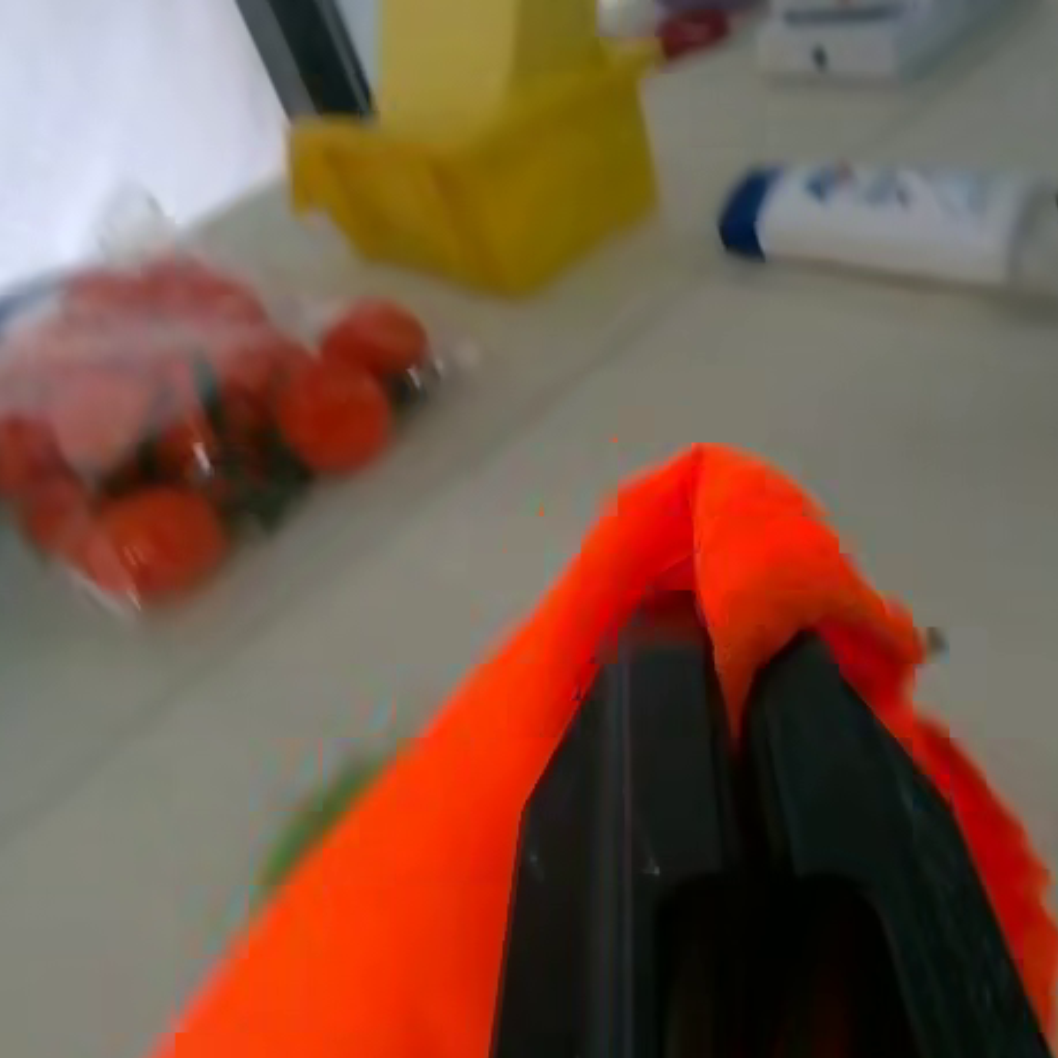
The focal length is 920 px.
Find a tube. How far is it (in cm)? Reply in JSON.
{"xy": [895, 220], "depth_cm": 33.1}
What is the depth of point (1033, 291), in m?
0.32
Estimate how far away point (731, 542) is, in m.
0.08
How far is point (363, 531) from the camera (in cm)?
30.9
